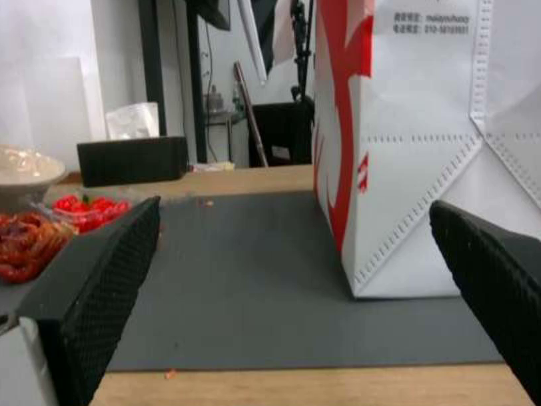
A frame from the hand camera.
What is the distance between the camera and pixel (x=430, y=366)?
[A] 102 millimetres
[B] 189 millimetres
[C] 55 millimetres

B

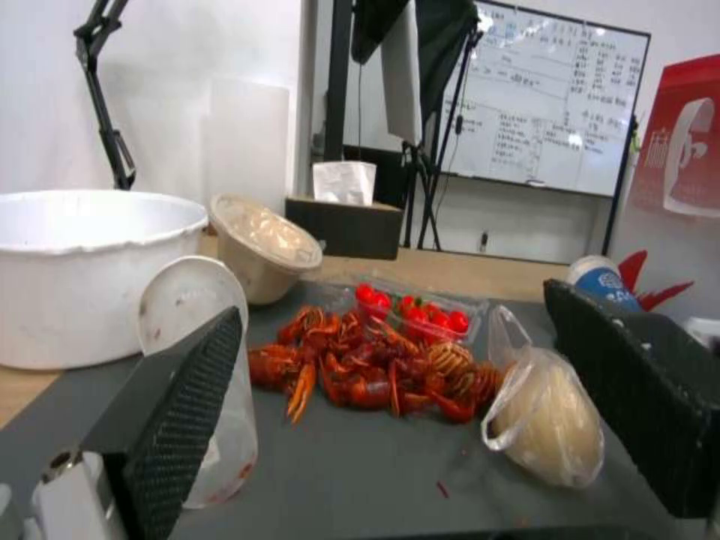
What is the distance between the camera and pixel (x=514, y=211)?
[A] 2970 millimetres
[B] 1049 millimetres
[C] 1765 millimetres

A

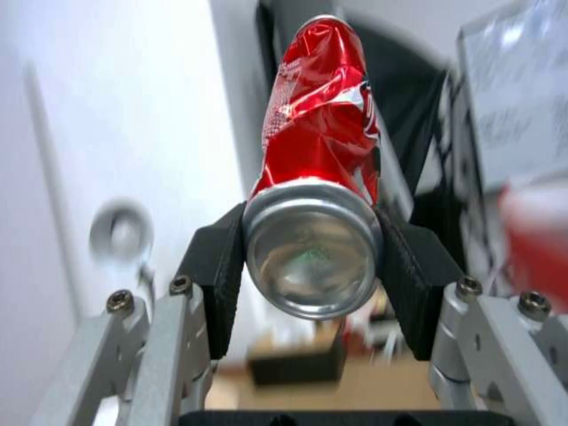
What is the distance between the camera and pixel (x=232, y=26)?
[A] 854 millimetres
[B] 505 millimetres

A

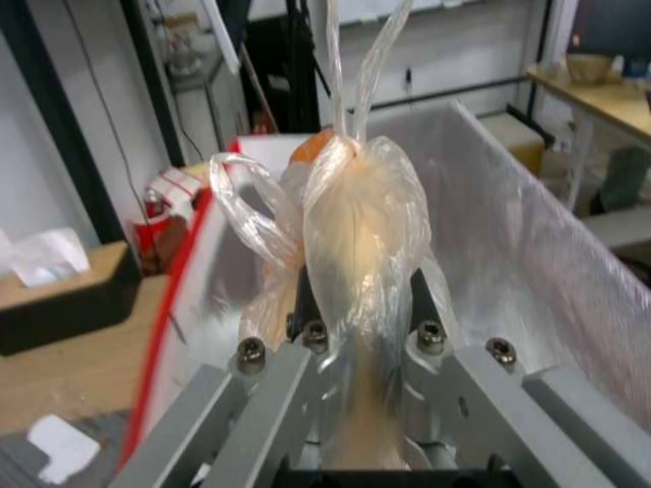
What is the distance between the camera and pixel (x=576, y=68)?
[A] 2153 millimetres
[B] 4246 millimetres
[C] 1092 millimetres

C

